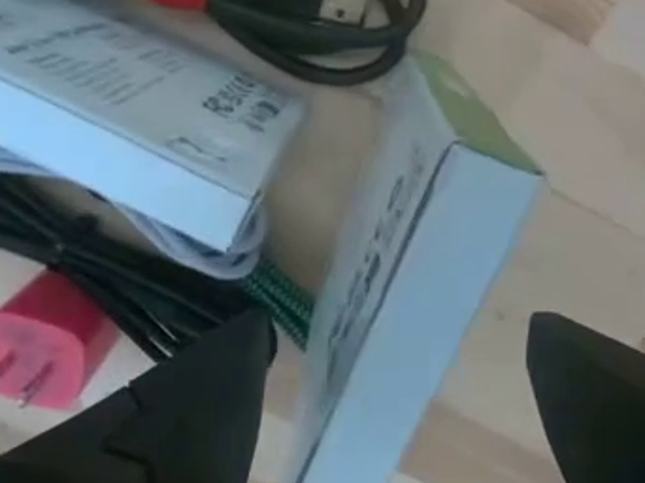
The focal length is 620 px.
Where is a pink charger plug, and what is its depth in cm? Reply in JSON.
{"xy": [48, 336], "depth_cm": 19.8}
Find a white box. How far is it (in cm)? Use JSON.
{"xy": [449, 187], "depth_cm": 8.8}
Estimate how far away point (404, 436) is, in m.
0.105
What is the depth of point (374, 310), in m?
0.098
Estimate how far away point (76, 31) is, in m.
0.153
